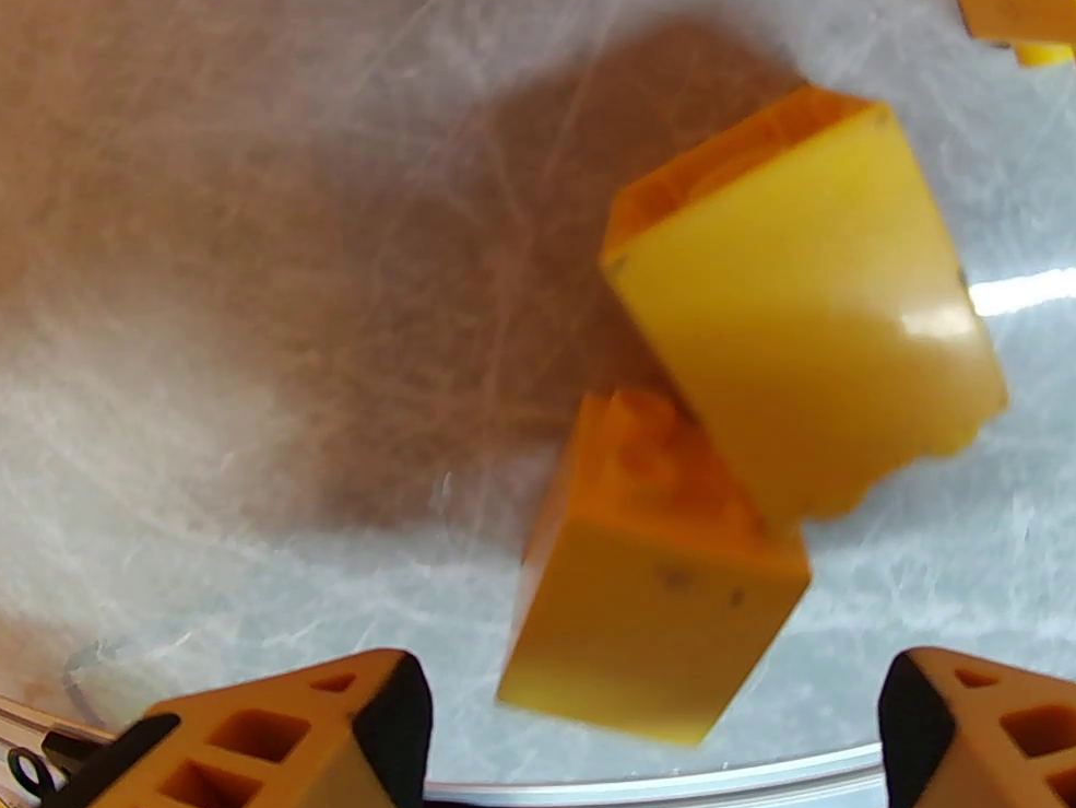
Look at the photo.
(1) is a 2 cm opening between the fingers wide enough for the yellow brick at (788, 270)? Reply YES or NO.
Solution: NO
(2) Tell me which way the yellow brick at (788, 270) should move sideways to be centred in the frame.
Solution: left
